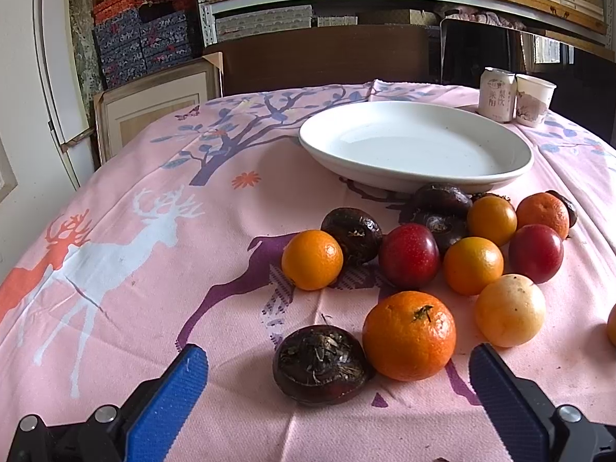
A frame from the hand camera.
Is the large orange at pixel [409, 334]'s width bigger than 7 cm? Answer yes or no.
No.
Determine the physical width of the dark fruit at pixel [320, 365]. [cm]
4.3 cm.
I'm about to grab the small orange fruit at pixel [311, 257]. How wide is it, in cm?
3.6 cm.
What's the distance to the small orange fruit at pixel [311, 257] from the camera position, in cm?
18.6 cm.
